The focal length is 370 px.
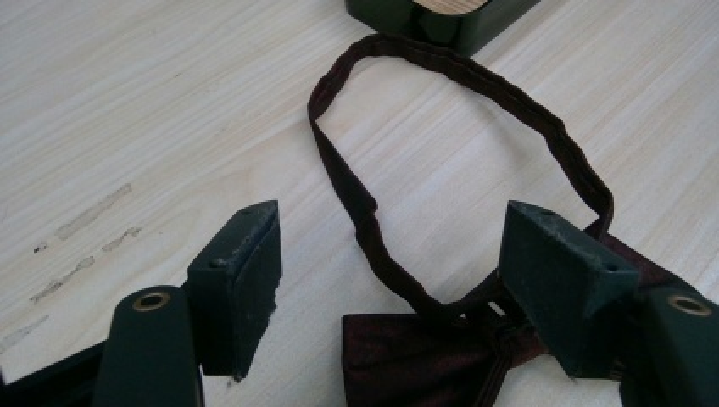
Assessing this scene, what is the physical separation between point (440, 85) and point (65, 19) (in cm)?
26.7

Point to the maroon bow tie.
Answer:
[424, 348]

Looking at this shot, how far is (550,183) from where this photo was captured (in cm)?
16.3

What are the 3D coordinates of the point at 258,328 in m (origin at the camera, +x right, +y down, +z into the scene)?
(-0.023, 0.028, 0.082)

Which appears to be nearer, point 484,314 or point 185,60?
point 484,314

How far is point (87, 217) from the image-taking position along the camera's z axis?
17.6cm

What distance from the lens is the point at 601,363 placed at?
0.224 feet

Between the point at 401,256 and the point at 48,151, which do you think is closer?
the point at 401,256

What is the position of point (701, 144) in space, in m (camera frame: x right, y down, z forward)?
(0.155, -0.027, 0.166)

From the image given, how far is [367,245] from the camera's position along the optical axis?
155mm

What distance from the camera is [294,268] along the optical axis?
154mm

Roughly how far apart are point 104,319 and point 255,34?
7.03 inches

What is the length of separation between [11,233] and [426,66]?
22.5 centimetres

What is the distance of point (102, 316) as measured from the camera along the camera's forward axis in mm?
152

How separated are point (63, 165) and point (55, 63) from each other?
0.298 ft

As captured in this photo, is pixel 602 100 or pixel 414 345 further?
pixel 602 100

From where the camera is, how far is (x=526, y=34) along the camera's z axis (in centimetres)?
21.1

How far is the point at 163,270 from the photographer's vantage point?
15.9 centimetres
